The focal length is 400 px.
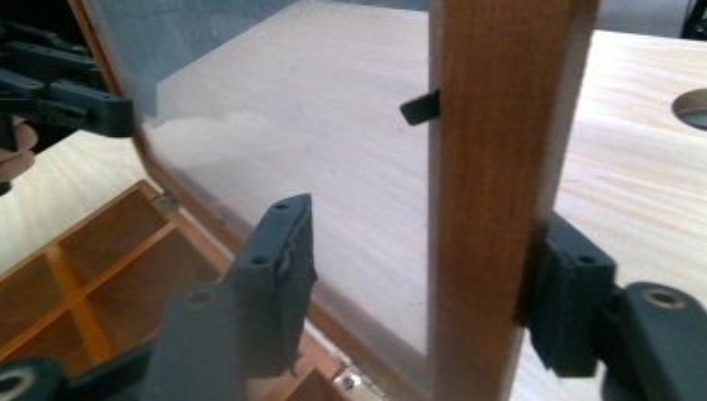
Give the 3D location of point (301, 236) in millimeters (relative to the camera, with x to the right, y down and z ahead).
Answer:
(-10, 7, 83)

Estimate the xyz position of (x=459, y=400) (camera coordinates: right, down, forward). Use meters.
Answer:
(0.024, 0.045, 0.090)

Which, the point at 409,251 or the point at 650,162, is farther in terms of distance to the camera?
the point at 650,162

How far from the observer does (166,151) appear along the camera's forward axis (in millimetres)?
224

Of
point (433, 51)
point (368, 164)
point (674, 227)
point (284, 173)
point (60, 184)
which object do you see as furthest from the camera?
point (60, 184)

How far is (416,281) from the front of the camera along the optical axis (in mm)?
84

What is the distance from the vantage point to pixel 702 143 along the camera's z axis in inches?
9.27

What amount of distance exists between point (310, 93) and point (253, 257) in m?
0.038

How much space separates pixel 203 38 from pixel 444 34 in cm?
9.5

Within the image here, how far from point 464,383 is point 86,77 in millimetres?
284

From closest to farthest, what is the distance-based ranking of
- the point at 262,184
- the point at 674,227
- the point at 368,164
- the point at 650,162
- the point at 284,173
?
the point at 368,164 → the point at 284,173 → the point at 262,184 → the point at 674,227 → the point at 650,162

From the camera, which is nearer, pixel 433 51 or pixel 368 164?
pixel 433 51

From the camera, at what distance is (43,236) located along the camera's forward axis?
0.359 m

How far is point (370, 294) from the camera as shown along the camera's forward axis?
99 millimetres

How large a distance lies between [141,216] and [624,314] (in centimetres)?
28.0

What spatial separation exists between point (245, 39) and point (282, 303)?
0.219 feet

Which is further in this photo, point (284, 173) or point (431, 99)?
point (284, 173)

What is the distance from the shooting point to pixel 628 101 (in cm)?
27.8

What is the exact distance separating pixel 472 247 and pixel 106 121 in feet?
0.730

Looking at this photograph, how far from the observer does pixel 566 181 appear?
244 millimetres

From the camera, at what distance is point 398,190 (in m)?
0.077

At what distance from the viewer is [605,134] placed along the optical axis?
10.31 inches

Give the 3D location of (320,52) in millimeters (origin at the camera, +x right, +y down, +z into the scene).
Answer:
(-7, -30, 81)
